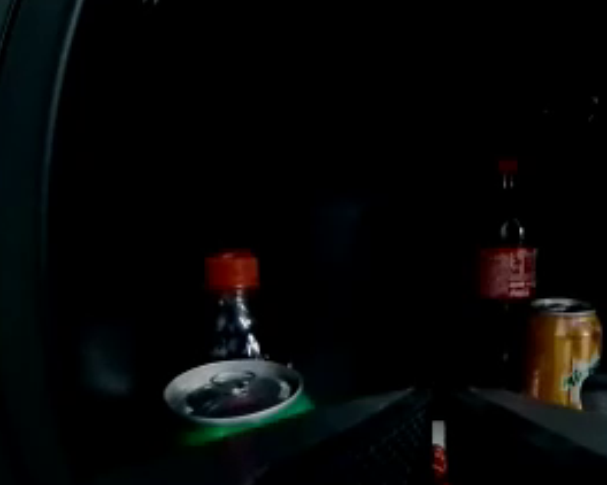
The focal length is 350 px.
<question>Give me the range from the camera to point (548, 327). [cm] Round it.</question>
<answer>21</answer>
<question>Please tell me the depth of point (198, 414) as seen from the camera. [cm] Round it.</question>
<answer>12</answer>
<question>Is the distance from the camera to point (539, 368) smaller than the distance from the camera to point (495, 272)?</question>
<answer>yes</answer>
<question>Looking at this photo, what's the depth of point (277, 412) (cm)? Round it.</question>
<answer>13</answer>
